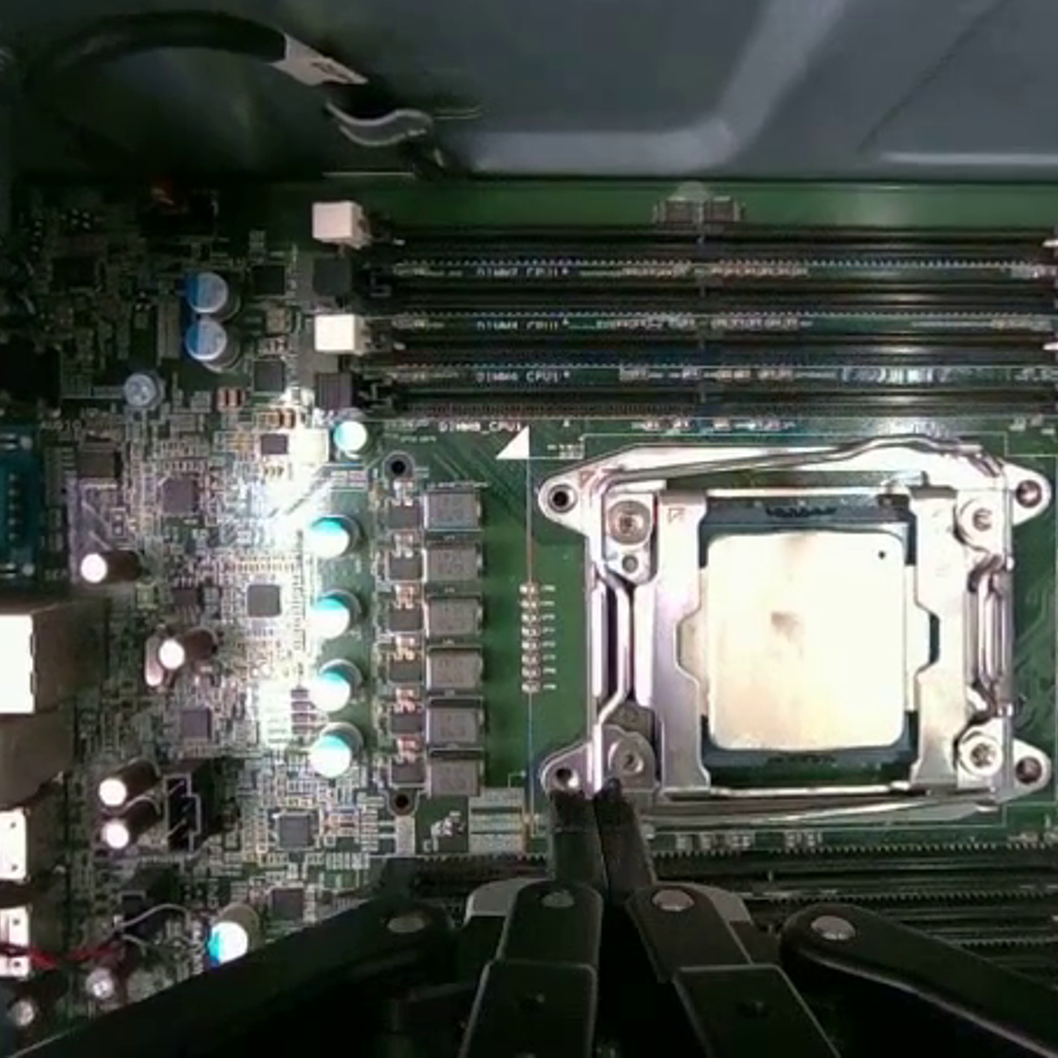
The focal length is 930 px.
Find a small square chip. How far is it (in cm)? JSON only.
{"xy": [805, 637], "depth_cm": 17.7}
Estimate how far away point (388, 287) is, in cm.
17.4
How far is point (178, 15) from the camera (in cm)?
12.4
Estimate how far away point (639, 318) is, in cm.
18.2
